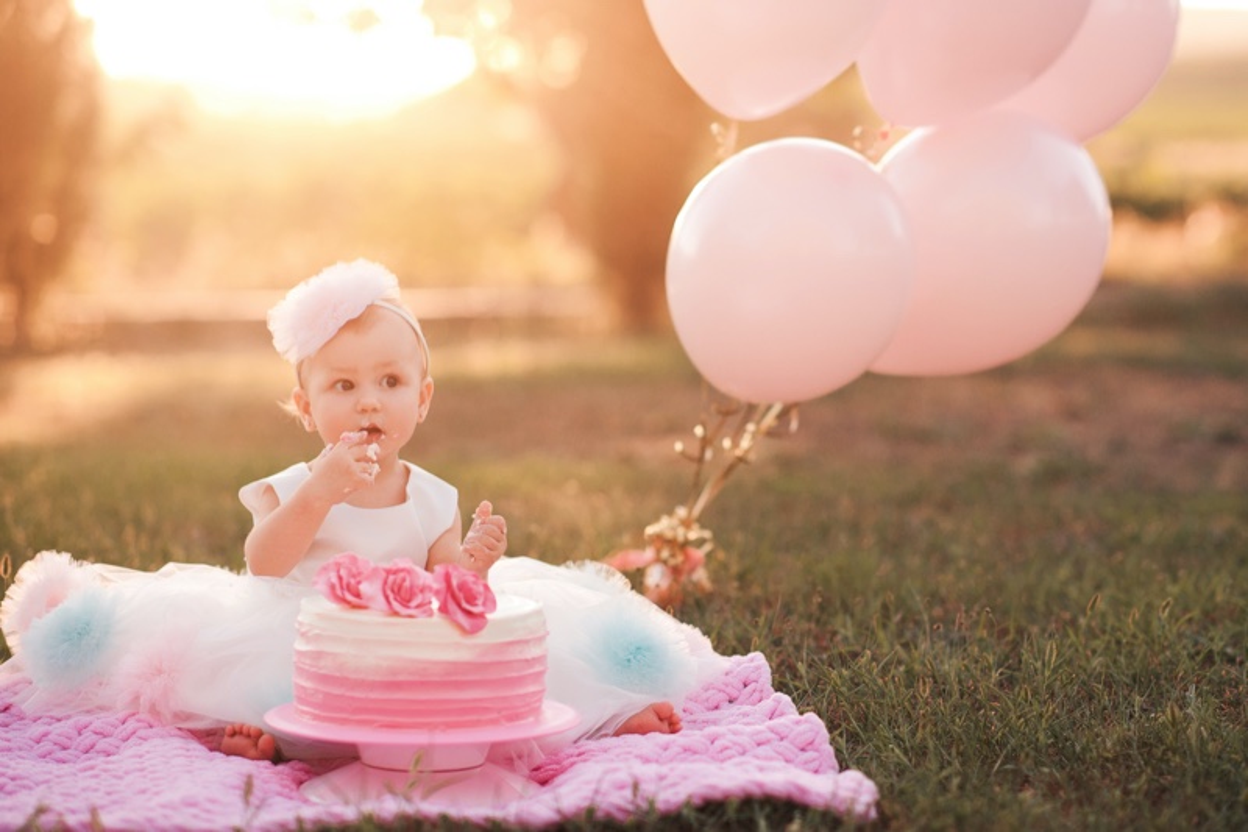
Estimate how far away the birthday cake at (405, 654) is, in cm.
202.5
